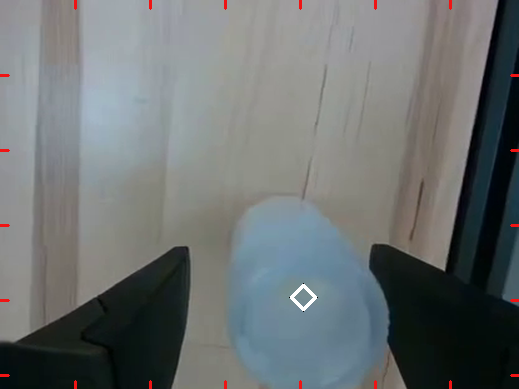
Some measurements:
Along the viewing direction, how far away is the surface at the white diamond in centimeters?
8.1 cm
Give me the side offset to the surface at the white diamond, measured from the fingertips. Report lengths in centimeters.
0.2 cm to the right
